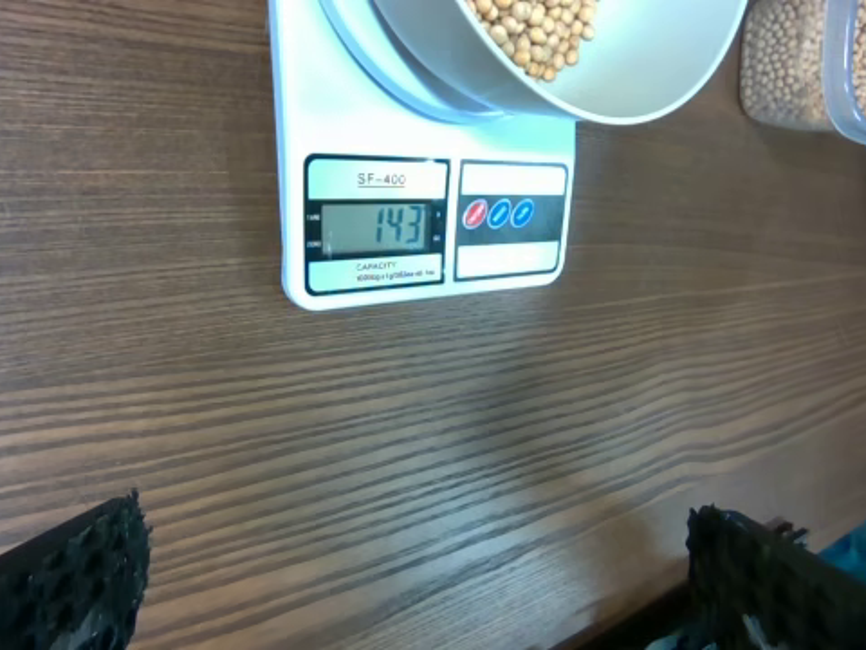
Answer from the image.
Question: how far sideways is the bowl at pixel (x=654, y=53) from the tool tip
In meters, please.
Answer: 0.090 m right.

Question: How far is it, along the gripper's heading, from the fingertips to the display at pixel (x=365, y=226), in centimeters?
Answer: 16.4 cm.

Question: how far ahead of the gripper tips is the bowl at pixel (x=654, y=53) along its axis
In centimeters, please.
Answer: 19.0 cm.

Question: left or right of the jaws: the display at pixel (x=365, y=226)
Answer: Left.

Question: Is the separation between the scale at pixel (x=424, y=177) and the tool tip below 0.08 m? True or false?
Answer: False.

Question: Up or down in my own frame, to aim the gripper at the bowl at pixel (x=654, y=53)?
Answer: Up.

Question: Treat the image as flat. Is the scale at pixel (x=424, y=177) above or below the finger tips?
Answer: Above.

